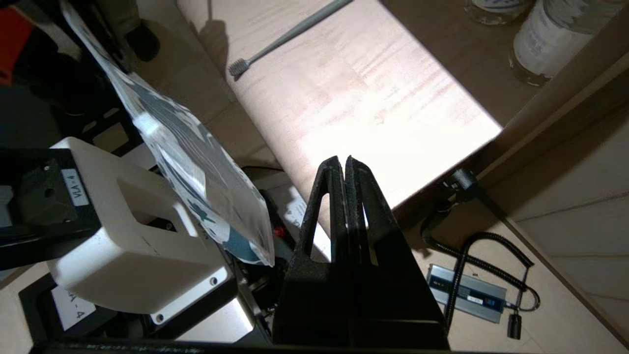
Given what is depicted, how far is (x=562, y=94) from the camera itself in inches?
8.19

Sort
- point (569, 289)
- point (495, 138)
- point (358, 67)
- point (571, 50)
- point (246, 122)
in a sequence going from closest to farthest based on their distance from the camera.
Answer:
point (571, 50), point (495, 138), point (358, 67), point (569, 289), point (246, 122)

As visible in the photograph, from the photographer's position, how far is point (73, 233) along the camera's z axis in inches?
9.99

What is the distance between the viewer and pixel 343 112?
353 mm

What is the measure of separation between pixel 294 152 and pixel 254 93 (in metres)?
0.09

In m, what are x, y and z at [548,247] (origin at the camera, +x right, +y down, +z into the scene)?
(0.632, 0.193, 0.854)

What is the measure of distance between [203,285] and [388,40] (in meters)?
0.42

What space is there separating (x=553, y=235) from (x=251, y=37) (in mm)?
855

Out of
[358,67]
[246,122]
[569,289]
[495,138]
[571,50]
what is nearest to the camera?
[571,50]

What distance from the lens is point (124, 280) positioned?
0.32 metres

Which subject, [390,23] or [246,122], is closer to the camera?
[390,23]

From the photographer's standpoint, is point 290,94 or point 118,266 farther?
point 290,94

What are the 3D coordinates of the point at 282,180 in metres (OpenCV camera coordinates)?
(-0.092, 0.010, 0.885)

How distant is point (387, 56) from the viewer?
0.36 m

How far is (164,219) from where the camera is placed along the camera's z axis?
0.48 m

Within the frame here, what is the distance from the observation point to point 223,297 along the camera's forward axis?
18.25 inches

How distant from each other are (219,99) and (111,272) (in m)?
1.08

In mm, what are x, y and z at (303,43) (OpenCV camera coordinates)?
(-15, -162, 384)

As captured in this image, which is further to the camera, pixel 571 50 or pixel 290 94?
pixel 290 94

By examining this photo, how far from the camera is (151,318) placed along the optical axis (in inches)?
18.67

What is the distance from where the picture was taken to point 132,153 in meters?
0.54

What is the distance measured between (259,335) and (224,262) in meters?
0.12

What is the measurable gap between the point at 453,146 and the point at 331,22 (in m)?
0.21
